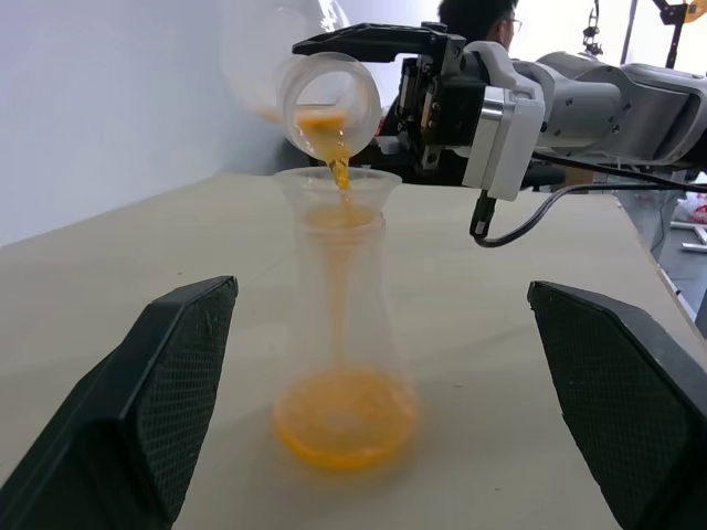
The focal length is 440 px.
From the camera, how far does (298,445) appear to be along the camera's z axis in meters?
0.258

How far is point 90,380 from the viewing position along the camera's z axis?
0.061m

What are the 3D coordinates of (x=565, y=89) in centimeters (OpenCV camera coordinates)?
(12.9, -10.9, 26.4)

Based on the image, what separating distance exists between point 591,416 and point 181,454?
0.071 m

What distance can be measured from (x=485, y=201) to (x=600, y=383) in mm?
181

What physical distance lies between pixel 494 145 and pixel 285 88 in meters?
0.113

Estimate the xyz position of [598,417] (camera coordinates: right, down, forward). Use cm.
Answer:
(4.3, 2.6, 7.5)

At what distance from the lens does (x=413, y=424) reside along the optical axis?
0.275 m

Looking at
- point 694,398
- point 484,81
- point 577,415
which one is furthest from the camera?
point 484,81

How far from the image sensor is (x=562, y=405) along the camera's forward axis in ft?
0.289

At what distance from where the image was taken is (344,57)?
0.758 feet

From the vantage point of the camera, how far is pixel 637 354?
6.6 centimetres

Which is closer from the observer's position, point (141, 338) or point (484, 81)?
point (141, 338)

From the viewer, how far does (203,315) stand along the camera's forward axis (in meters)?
0.080

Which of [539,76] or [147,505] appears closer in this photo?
[147,505]

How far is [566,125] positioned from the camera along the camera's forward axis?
27.4cm

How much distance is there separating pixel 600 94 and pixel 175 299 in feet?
0.954
